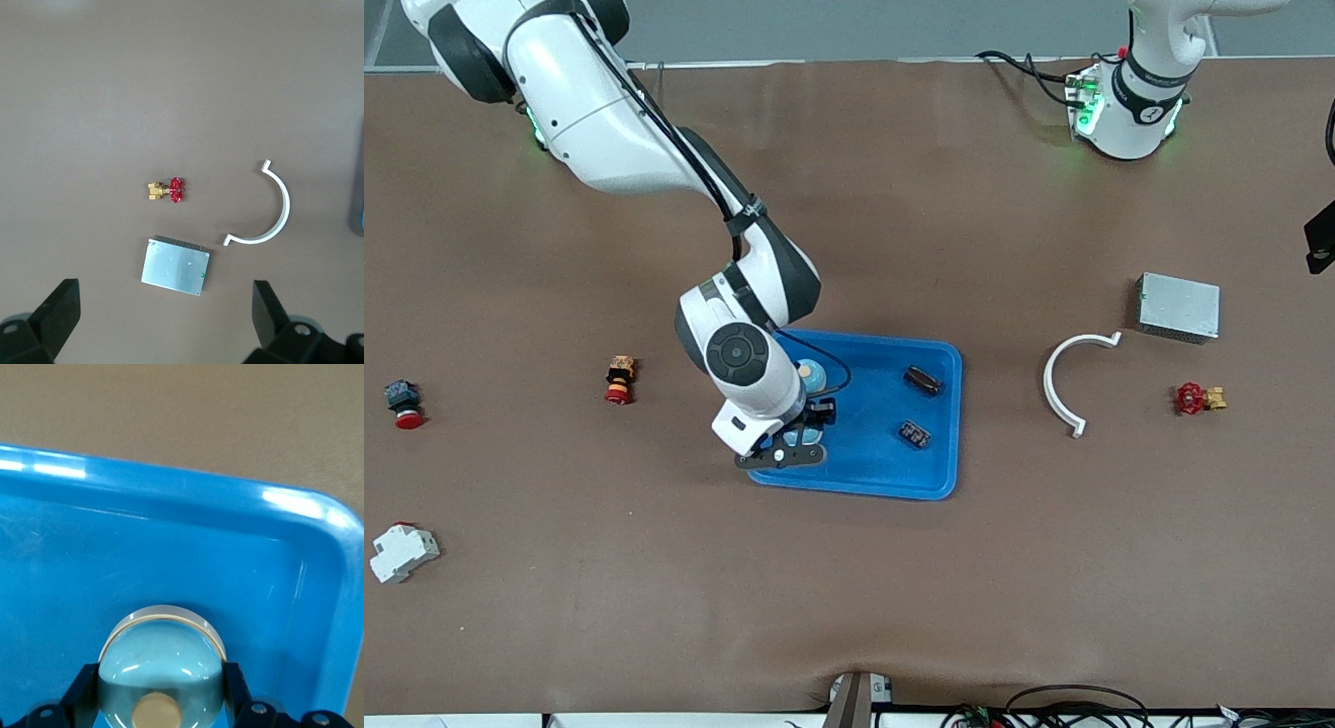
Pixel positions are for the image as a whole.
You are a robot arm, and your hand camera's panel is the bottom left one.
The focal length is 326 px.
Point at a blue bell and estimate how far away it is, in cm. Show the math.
Position in the image: (161, 678)
Edge pixels: (98, 684), (223, 673)
Size in pixels = √((223 - 98)² + (684 - 673)²) = 125 px
Physical size ≈ 5.4 cm
Depth = focal length · physical size / size in pixels = 326 · 5.4 / 125 = 14.1 cm
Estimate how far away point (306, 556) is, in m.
0.160
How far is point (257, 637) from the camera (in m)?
0.172
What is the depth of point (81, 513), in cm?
17.4
